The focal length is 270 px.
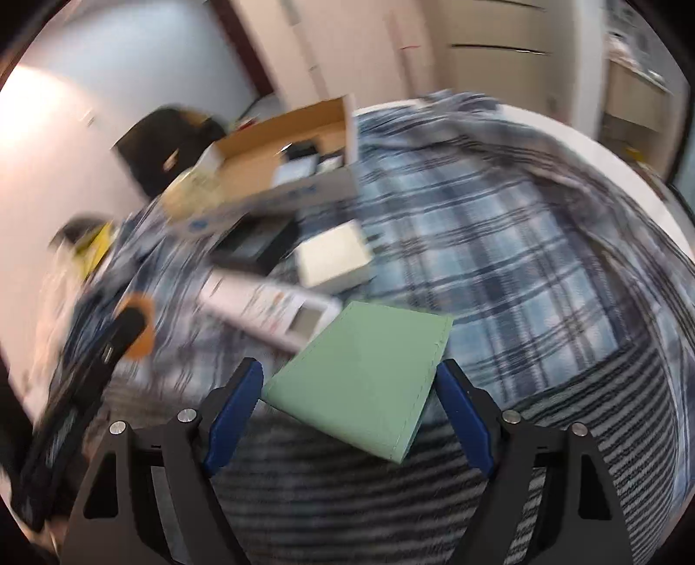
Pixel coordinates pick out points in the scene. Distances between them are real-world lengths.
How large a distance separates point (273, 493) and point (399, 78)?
1749 mm

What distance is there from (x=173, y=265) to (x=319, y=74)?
1.507 meters

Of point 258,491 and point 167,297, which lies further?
point 167,297

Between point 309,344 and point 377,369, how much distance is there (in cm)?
4.4

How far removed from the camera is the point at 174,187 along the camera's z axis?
0.812 feet

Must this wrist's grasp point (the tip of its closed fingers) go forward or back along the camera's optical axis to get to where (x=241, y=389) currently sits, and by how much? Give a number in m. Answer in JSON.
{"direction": "back", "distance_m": 0.040}

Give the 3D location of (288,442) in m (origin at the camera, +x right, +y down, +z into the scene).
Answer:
(-0.033, 0.085, 0.130)

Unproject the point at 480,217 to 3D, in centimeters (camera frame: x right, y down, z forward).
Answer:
(11.1, -6.0, 19.6)

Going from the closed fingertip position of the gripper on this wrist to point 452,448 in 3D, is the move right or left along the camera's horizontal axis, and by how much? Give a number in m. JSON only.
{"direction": "right", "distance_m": 0.050}

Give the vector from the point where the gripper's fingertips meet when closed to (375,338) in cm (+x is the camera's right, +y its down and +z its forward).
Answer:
(1.5, -1.0, 1.5)

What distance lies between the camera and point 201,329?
0.708ft

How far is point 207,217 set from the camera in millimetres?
260

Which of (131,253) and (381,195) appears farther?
(131,253)

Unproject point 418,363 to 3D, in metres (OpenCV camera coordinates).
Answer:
(0.035, 0.036, 0.125)

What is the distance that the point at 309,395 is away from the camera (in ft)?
0.396

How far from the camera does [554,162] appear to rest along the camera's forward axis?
164 millimetres

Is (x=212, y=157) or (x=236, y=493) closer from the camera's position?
(x=236, y=493)

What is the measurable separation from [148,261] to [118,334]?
0.251 m

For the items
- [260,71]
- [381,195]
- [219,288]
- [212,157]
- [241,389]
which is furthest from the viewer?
[260,71]

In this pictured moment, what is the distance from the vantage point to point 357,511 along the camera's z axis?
97 mm

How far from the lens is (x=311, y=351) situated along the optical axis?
0.144 metres

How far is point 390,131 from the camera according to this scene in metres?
0.282

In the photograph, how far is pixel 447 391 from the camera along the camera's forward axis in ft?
0.317

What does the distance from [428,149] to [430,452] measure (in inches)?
11.36

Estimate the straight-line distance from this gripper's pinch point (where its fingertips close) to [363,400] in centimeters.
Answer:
2.1

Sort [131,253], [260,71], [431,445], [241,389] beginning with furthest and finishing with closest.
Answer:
[260,71], [131,253], [431,445], [241,389]

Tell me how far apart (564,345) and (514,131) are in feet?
0.623
